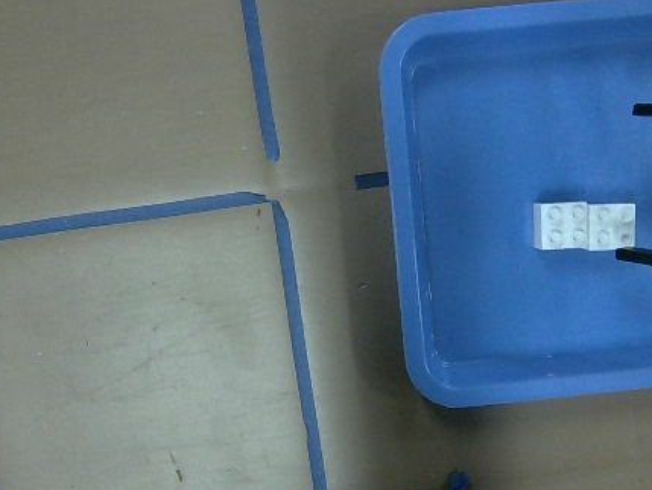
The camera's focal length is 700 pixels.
Q1. Can you tell how far pixel (625, 187) is from the camera? A rough figure will do.
A1. Around 50 centimetres.

Q2. In this picture, how far from the camera is pixel (415, 198)? A rough figure will do.
A2. Its depth is about 48 centimetres.

Q3. Estimate depth: pixel (231, 276). A rough figure will do.
A3. It's 51 centimetres away.

Q4. What depth would a depth sensor at the camera report for pixel (628, 219)? A rough figure will do.
A4. The camera is 48 centimetres from pixel (628, 219).

